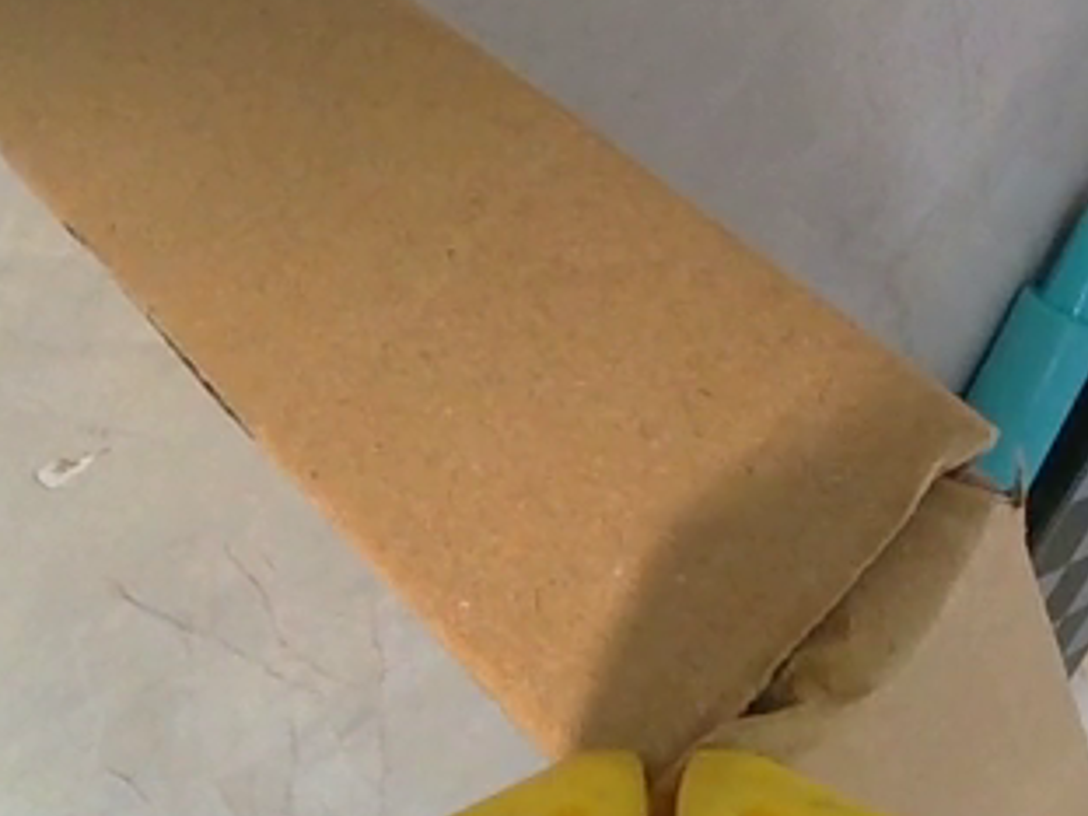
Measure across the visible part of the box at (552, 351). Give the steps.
True size: about 3.7 cm
Endpoints: (385, 579), (669, 193)
Size in pixels = sqrt((669 - 385)^2 + (579 - 193)^2) = 479 px
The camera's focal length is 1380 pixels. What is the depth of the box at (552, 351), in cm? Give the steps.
Depth = focal length * true size / size in pixels = 1380 * 3.7 / 479 = 10.7 cm
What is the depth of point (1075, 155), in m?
0.43
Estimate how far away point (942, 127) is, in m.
0.36
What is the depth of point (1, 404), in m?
0.21
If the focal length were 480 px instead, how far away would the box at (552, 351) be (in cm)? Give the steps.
Depth = focal length * true size / size in pixels = 480 * 3.7 / 479 = 3.7 cm
